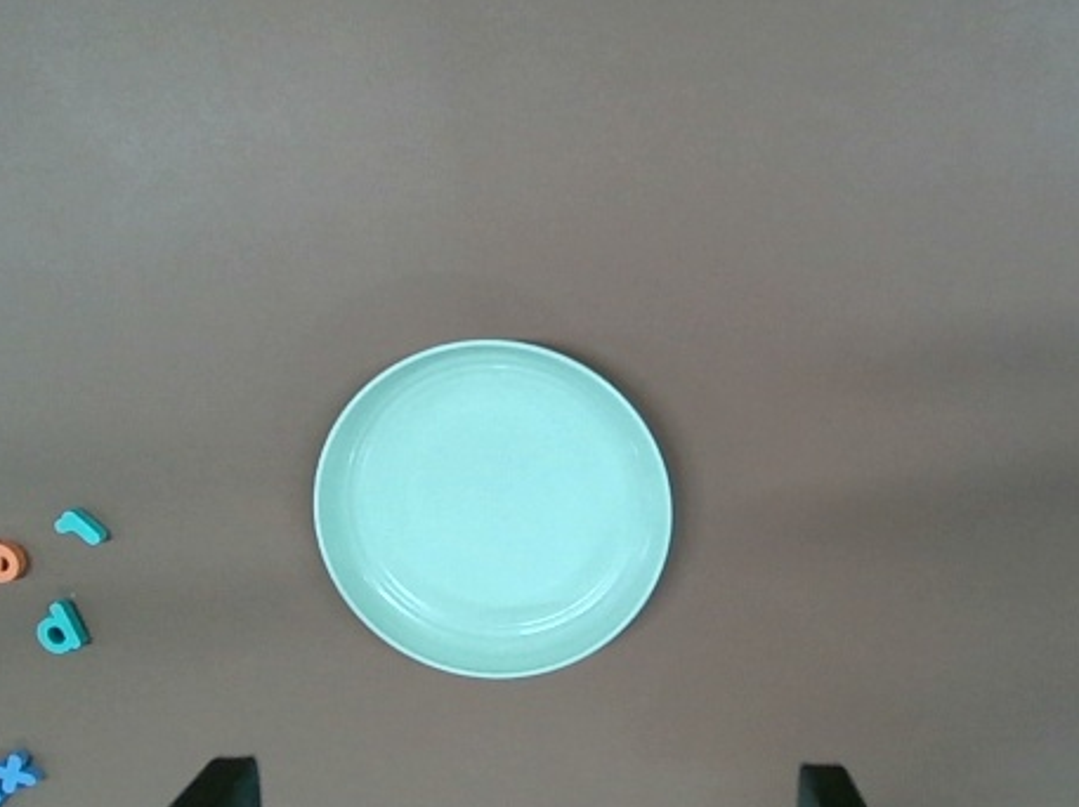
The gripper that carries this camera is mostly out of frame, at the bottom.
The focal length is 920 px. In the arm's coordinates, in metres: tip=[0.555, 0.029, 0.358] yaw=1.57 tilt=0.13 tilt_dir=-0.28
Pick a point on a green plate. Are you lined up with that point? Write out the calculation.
Green plate: pixel (489, 482)
Spot straight below the gripper: (596, 406)
Offset right in the image ≈ -0.062 m
Offset up in the image ≈ -0.047 m
Image right, in the arm's axes = (cos(yaw), sin(yaw)) = (cos(1.57), sin(1.57)) = (0.001, 1.000)
Image up, in the arm's axes = (-sin(yaw), cos(yaw)) = (-1.000, 0.001)
Move = offset right × image right + offset up × image up = -0.062 × (0.001, 1.000) + (-0.047) × (-1.000, 0.001) = (0.047, -0.062) m
Goal = tip + move = (0.555, 0.029) + (0.047, -0.062) = (0.602, -0.033) m
Distance to move = √(0.047² + (-0.062)²) = 0.078 m
Lined up (within 0.02 m)? 0.078 ≥ 0.02, so no
